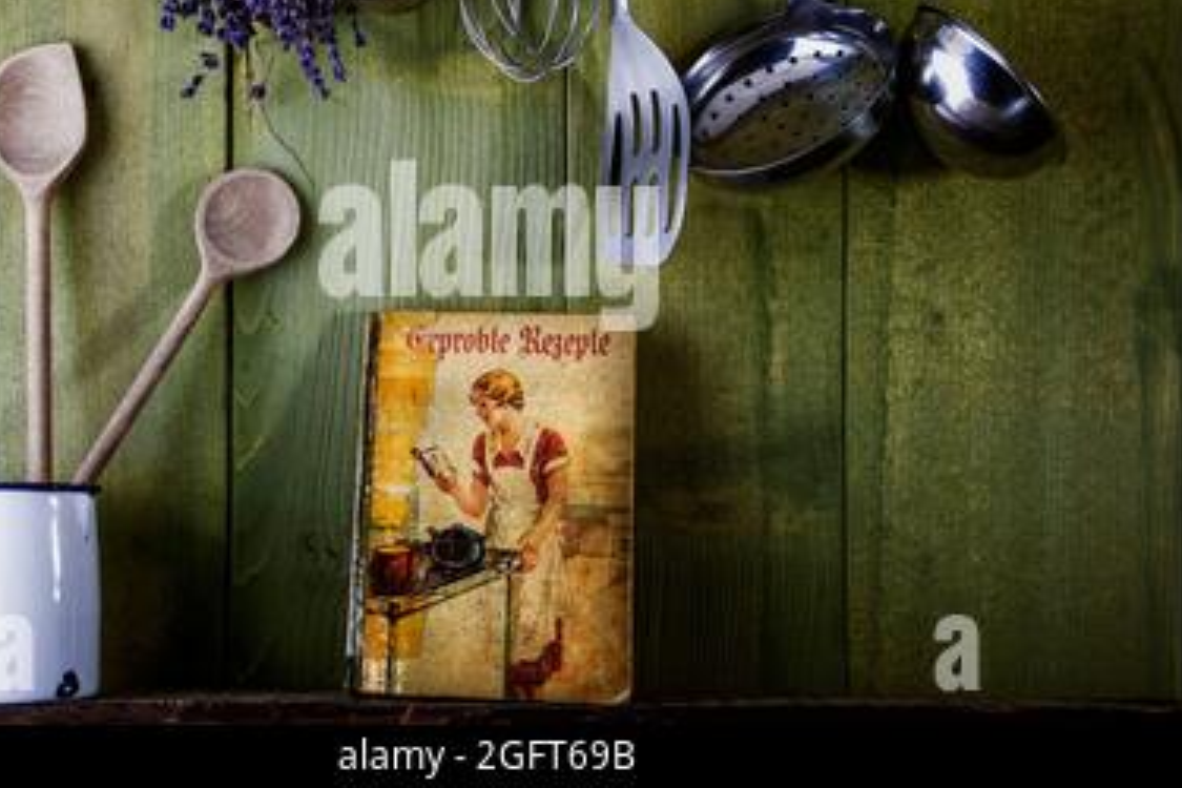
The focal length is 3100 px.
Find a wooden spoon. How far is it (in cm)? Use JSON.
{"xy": [36, 171], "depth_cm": 153.8}
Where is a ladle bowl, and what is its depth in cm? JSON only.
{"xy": [975, 102], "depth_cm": 148.6}
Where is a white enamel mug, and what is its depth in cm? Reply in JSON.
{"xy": [7, 591], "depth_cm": 142.1}
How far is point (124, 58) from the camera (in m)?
1.562
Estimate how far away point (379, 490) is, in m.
1.497
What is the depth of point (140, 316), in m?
1.553
